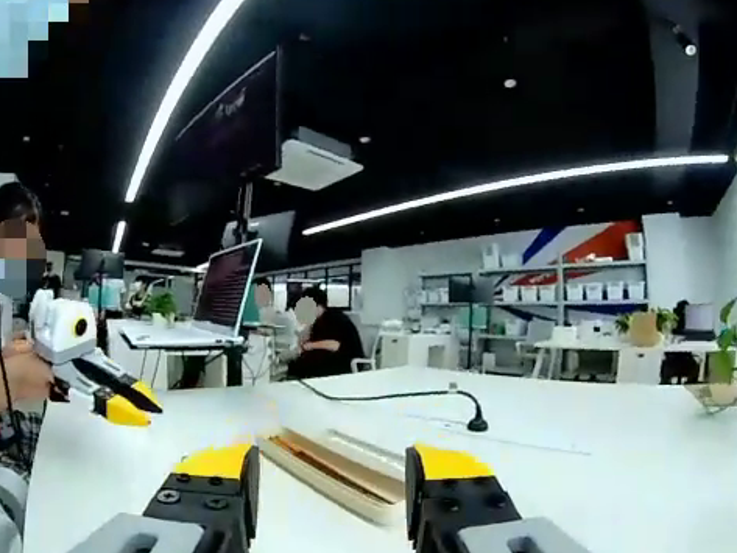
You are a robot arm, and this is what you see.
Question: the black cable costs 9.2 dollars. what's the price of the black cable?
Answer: 9.2 dollars

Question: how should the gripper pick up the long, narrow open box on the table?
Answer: grip it gently across its narrow width and keep it level so nothing inside slides out.

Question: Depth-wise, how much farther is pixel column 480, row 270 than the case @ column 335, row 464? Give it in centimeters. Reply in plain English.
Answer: It's 488.5cm farther away.

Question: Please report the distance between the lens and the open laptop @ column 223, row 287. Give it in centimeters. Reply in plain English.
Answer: It's 81.8cm away.

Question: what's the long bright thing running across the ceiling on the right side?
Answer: a strip light

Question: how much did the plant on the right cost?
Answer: can't tell from the photo

